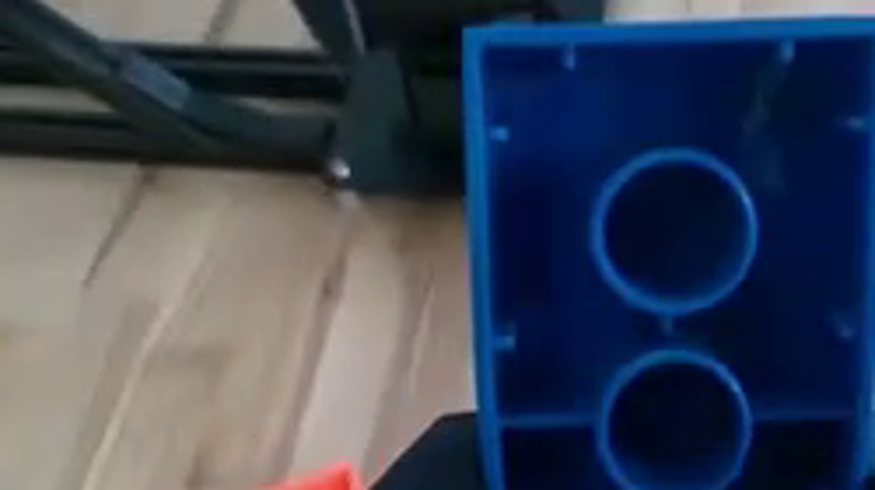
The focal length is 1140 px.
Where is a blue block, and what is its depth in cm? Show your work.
Position in the image: (677, 141)
Opposite edges: (481, 411), (873, 411)
Size in pixels = 873 - 481 = 392 px
Actual size ≈ 3.0 cm
Distance from the camera = focal length × actual size / size in pixels = 1140 × 3.0 / 392 = 8.7 cm
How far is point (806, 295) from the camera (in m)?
0.09
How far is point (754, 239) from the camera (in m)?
0.08
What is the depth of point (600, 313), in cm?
8.8
